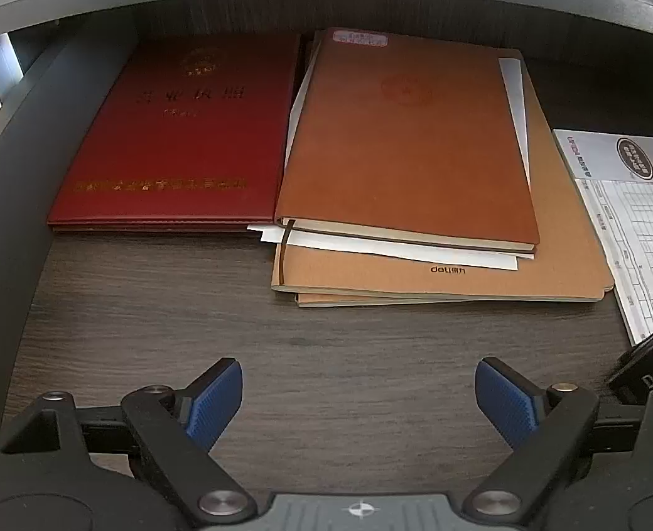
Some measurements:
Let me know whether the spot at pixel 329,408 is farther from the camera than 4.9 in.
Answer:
Yes.
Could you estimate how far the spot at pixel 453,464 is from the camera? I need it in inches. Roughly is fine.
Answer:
8 in.
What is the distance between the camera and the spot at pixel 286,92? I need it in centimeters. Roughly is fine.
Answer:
34 cm.
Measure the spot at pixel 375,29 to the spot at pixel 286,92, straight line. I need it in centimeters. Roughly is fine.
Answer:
13 cm.
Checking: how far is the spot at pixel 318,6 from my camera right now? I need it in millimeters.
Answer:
386 mm.
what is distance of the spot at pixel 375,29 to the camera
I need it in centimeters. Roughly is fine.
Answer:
40 cm.
